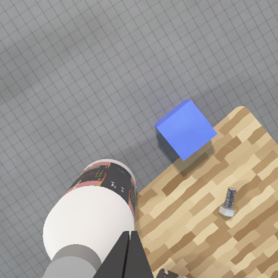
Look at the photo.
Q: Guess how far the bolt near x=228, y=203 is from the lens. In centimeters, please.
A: 31.1 centimeters
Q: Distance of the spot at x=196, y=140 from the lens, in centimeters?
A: 27.2 centimeters
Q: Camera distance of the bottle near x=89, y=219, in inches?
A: 7.2 inches
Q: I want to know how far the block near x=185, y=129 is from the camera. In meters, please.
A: 0.271 meters
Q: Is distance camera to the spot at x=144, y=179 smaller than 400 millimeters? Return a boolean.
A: true
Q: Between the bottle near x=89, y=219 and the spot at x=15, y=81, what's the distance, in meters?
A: 0.198 meters
